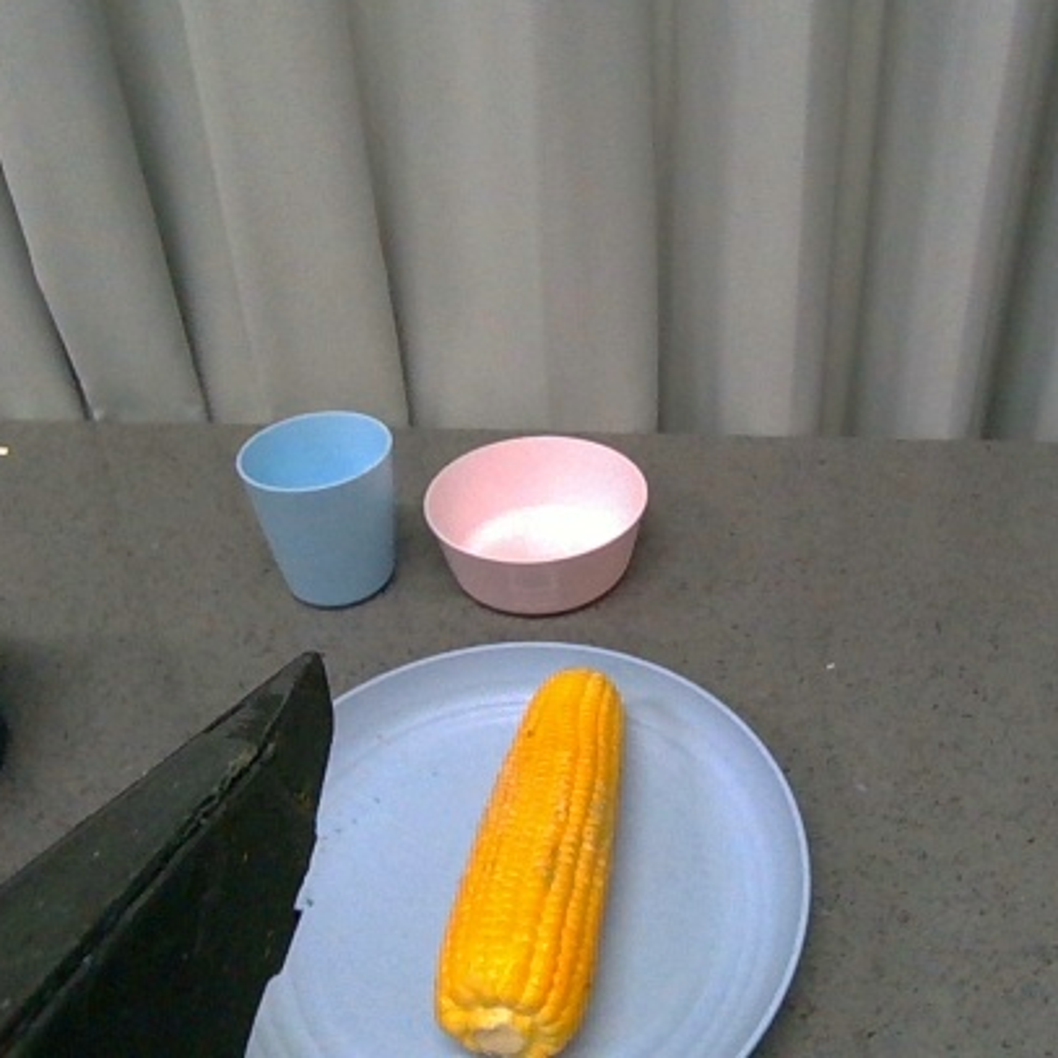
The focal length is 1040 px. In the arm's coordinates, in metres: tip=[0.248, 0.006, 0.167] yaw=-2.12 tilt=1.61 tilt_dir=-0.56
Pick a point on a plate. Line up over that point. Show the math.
Plate: pixel (708, 908)
Where the gripper would land: below the image
Gap right in the image ≈ 0.007 m
Gap up in the image ≈ 0.180 m
Image right, in the arm's axes = (cos(yaw), sin(yaw)) = (cos(-2.12), sin(-2.12)) = (-0.522, -0.853)
Image up, in the arm's axes = (-sin(yaw), cos(yaw)) = (0.853, -0.522)
Move = gap right × image right + gap up × image up = 0.007 × (-0.522, -0.853) + 0.180 × (0.853, -0.522) = (0.150, -0.100) m
Goal = tip + move = (0.248, 0.006) + (0.150, -0.100) = (0.398, -0.094) m
Length of the move = √(0.150² + (-0.100)²) = 0.180 m
Lined up before the move (within 0.02 m)? 0.180 ≥ 0.02, so no
